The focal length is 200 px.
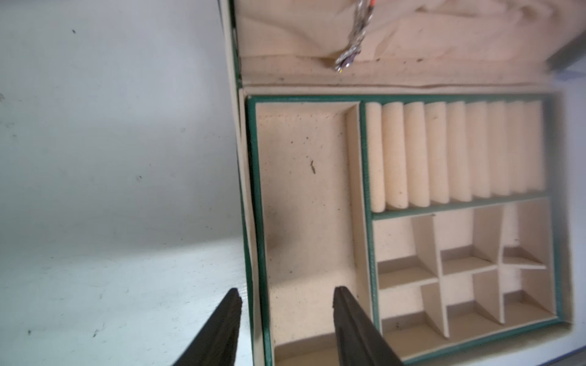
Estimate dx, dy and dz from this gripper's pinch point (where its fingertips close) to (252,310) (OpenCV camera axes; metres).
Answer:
(-0.020, 0.015, 0.015)

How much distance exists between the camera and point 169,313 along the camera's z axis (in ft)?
0.52

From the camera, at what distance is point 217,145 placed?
0.535ft

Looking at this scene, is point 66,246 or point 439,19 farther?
point 66,246

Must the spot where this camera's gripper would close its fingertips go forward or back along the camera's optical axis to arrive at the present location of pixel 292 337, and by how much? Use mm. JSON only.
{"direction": "forward", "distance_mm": 36}

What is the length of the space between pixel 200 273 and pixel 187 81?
0.14m

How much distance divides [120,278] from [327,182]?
16.4 centimetres

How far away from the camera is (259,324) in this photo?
112 millimetres

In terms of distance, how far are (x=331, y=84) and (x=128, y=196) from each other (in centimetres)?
16.0

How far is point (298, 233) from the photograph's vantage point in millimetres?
127

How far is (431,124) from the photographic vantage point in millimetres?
125

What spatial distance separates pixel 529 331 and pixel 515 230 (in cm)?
6.3

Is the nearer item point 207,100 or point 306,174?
point 306,174

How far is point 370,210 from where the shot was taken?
123 millimetres

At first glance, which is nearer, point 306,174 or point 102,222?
point 306,174

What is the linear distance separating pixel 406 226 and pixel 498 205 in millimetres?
56

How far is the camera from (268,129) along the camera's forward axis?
12.0 cm

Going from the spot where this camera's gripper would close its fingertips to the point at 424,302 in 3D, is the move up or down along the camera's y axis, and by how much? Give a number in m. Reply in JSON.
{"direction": "down", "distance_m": 0.030}

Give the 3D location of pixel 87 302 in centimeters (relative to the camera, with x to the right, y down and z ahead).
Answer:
(-14.5, 8.2, 14.7)

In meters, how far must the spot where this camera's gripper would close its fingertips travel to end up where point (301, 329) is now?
0.05

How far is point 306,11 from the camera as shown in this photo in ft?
0.30

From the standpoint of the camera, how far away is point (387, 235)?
0.14 meters

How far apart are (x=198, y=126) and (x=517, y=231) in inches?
9.58

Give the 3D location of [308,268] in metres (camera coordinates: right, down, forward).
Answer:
(0.012, 0.052, 0.130)

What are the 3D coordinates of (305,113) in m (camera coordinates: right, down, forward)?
(0.009, -0.037, 0.121)
